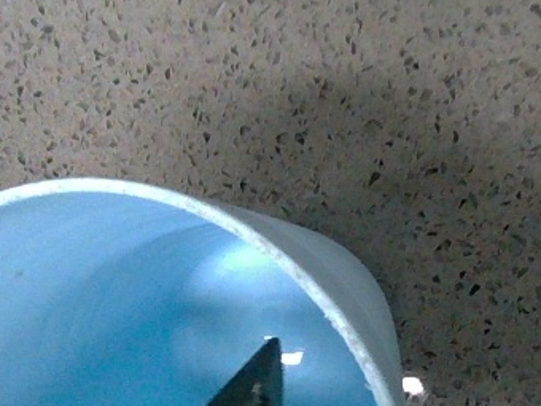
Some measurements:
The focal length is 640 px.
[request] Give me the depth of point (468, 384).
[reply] about 0.142 metres
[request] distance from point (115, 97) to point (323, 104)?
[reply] about 0.054 metres
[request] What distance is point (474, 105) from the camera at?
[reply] about 0.141 metres
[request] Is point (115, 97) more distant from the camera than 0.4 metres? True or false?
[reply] false
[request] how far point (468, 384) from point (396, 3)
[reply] about 0.090 metres
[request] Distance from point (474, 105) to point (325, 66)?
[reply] about 0.036 metres
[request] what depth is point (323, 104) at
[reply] about 0.151 metres
